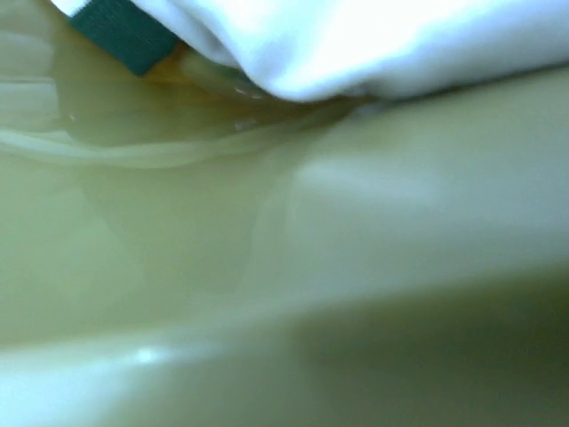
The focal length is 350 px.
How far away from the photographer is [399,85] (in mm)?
74

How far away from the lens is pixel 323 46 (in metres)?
0.069

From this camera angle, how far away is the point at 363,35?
6.7 cm

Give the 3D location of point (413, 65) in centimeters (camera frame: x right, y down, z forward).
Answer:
(2.7, -3.0, 6.9)

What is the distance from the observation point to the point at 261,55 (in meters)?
0.070

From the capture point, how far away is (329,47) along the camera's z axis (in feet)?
0.226

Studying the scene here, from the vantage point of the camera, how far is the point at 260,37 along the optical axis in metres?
0.069

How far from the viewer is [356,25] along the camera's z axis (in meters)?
0.067

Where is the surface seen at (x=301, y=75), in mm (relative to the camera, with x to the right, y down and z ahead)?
(4, -28, 70)

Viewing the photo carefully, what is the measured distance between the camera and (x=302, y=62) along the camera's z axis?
7.0 centimetres

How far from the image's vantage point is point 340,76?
0.228 feet

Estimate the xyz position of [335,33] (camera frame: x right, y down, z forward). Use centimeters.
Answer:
(1.1, -3.6, 6.8)
